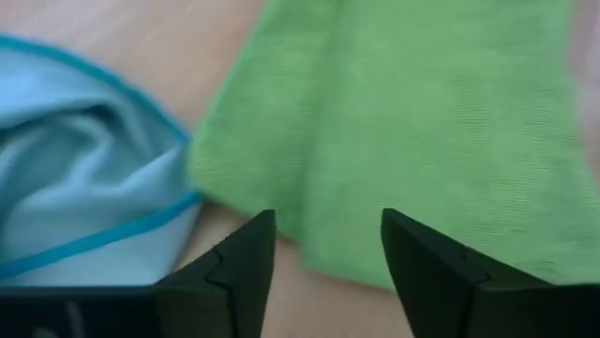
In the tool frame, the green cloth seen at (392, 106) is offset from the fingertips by 47 millimeters right, 28 millimeters up and 99 millimeters forward.
